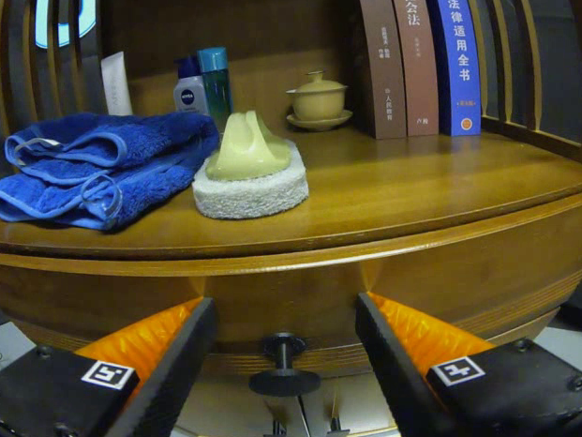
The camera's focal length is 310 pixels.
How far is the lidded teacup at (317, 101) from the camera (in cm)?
39.6
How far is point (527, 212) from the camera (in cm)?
13.5
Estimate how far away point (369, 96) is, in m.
0.318
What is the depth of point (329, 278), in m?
0.127
